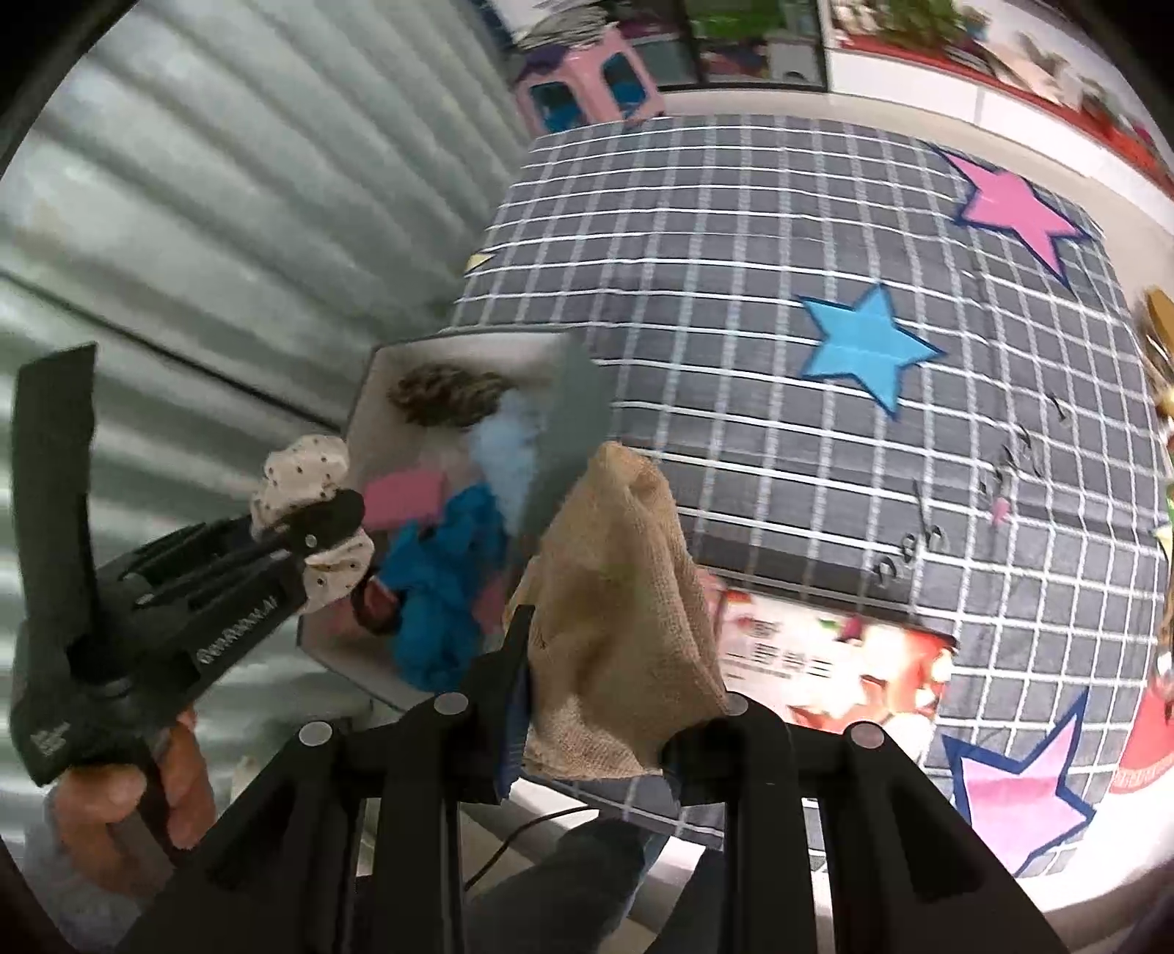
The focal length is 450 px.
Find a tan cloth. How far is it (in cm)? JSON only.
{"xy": [621, 634], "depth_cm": 9.1}
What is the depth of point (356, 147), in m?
0.655
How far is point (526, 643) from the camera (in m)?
0.103
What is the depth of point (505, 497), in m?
0.335
